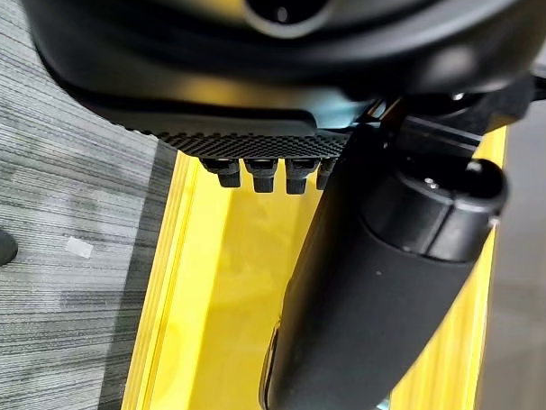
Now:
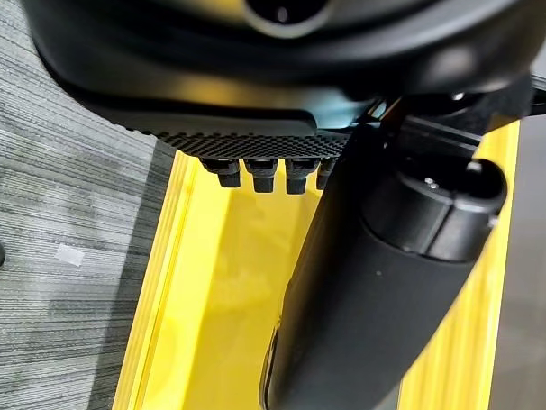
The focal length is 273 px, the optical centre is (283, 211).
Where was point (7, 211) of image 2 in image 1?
[18, 206]
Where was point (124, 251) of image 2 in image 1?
[131, 244]
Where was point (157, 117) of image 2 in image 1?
on the gripper
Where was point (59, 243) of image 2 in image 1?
[68, 236]
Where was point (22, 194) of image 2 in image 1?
[31, 189]
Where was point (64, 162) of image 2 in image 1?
[71, 158]
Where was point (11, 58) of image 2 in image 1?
[18, 57]
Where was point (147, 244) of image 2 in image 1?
[153, 237]
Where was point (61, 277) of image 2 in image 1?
[72, 269]
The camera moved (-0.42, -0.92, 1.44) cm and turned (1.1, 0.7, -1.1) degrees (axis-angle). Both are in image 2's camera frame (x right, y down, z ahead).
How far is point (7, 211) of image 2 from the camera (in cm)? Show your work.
Same point in image 1: (18, 206)
Lens distortion: small
With the camera's turn undone = (18, 206) rotated by (-1.1, -0.7, 1.1) degrees = (12, 206)
Shift in x = 12 - 7 = 5 px, too small to triangulate
Depth by eye: about 44.7 cm
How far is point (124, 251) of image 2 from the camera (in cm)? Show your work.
Same point in image 1: (131, 244)
Lens distortion: small
With the camera's turn undone = (131, 244) rotated by (-1.1, -0.7, 1.1) degrees = (126, 247)
Shift in y = 247 - 251 = -4 px, too small to triangulate
Depth by eye: about 59.7 cm
